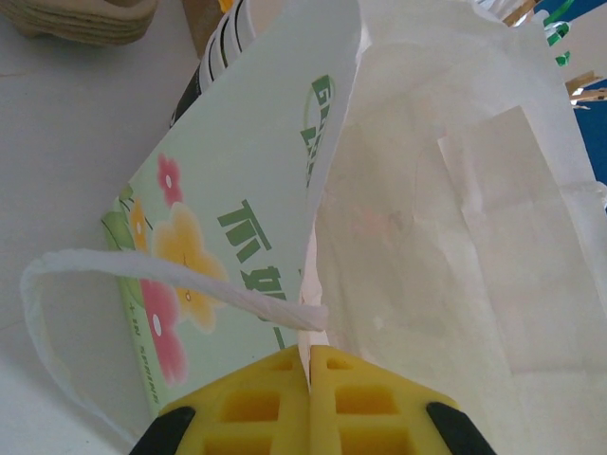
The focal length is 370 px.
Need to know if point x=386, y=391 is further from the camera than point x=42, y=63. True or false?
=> False.
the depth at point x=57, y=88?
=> Roughly 269mm.
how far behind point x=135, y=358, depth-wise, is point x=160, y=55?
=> Roughly 58mm.
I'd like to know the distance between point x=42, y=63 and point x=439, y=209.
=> Roughly 290mm.
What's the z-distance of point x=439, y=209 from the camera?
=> Roughly 182mm.
